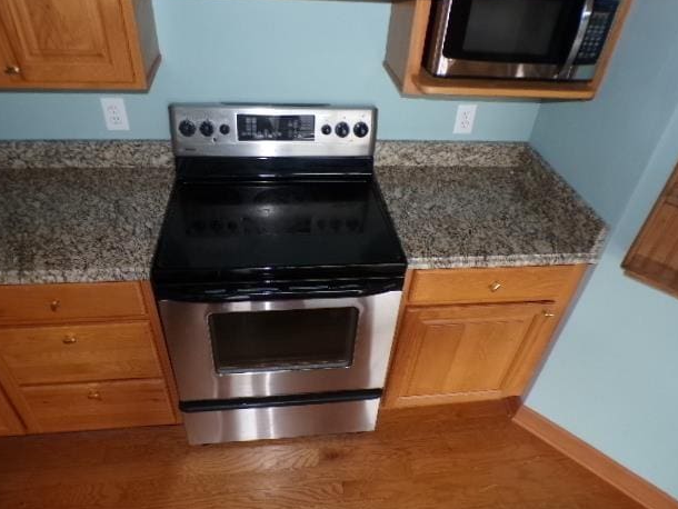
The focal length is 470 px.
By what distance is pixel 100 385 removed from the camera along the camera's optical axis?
1.50 meters

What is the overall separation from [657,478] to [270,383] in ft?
4.45

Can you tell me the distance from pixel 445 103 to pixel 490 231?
53cm

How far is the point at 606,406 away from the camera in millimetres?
1594

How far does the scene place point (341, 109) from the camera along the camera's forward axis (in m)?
1.55

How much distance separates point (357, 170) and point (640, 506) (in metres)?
1.55

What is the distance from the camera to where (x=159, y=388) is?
154cm

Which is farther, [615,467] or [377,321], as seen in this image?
[615,467]

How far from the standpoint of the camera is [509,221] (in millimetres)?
1500

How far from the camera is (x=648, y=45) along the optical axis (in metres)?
1.19

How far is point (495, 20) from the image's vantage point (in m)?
1.19

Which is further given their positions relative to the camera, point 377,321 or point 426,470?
point 426,470

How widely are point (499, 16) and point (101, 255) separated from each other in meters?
1.20

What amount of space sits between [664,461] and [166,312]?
166 centimetres

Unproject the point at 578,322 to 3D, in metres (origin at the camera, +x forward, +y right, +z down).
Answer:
(1.53, 0.79, 0.22)

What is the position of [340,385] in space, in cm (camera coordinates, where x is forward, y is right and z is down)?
(158, 1, 44)

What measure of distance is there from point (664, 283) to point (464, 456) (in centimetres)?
93

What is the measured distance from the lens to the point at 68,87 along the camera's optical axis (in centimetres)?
122

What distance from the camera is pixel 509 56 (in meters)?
1.25

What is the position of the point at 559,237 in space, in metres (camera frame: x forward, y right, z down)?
(1.44, 0.68, -0.05)

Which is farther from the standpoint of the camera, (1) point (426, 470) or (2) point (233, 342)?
(1) point (426, 470)
